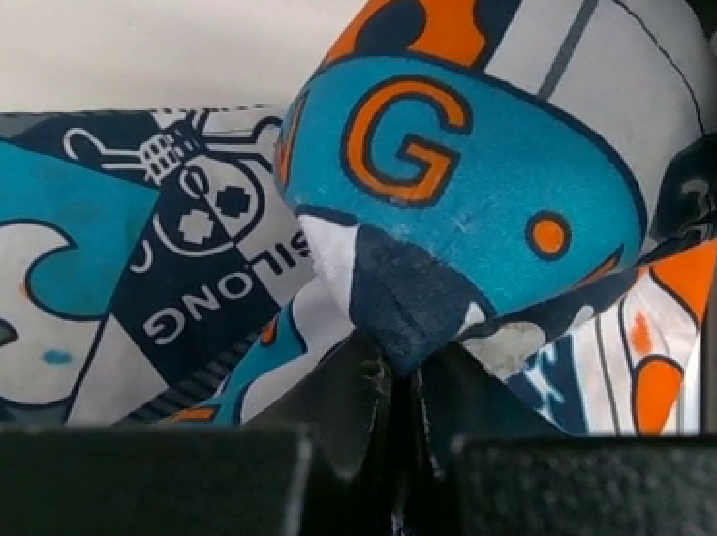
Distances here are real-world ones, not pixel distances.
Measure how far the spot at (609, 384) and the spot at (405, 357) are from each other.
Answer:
about 248 millimetres
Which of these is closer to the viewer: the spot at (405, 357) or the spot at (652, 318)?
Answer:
the spot at (405, 357)
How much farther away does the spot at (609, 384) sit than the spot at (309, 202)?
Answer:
about 217 millimetres
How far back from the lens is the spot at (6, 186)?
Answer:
about 297 millimetres
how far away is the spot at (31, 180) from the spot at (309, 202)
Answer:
about 228 millimetres
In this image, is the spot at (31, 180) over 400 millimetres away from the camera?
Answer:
no
